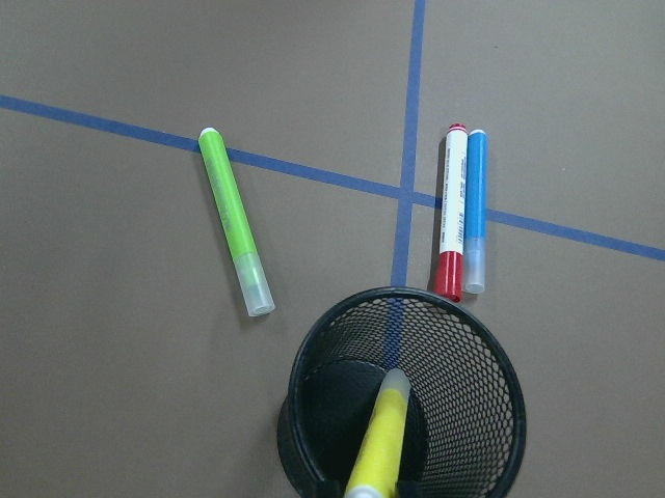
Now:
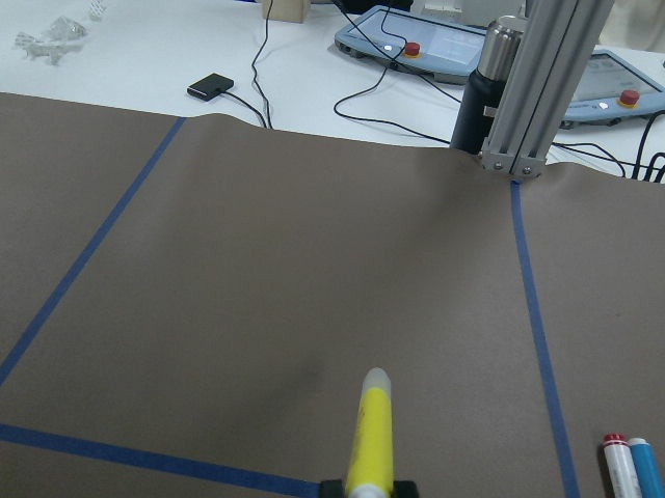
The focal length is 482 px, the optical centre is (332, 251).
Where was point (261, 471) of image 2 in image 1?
[120, 121]
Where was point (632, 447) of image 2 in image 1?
[470, 135]
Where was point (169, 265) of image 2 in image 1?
out of view
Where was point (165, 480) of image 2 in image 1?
[23, 119]
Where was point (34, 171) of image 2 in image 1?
out of view
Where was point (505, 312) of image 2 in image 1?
[387, 28]
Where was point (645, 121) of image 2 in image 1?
out of view
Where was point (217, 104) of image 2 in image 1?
out of view
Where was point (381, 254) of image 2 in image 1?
out of view
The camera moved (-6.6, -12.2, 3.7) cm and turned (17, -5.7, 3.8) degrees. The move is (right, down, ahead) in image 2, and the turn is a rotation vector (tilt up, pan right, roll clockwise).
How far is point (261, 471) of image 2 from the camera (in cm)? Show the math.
Match in image 1: (120, 121)
Lens distortion: small
Corrected for the turn = (120, 121) rotated by (-17, 5.7, -3.8) degrees = (178, 281)
Disparity in y = 281 - 471 = -190 px
Pixels from centre = 281 - 251 = 30 px
Depth = (focal length * move down - pixels from centre * move ahead) / disparity = (482 * (-12.2) - 30 * 3.7) / (-190) = (-5880.4 - 111) / (-190) = -5991.4 / (-190) = 31.5 cm
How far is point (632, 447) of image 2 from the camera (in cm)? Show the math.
Match in image 1: (470, 135)
Lens distortion: small
Corrected for the turn = (470, 135) rotated by (-17, 5.7, -3.8) degrees = (516, 268)
Disparity in y = 268 - 447 = -179 px
Pixels from centre = 268 - 251 = 17 px
Depth = (focal length * move down - pixels from centre * move ahead) / disparity = (482 * (-12.2) - 17 * 3.7) / (-179) = (-5880.4 - 62.9) / (-179) = -5943.3 / (-179) = 33.2 cm
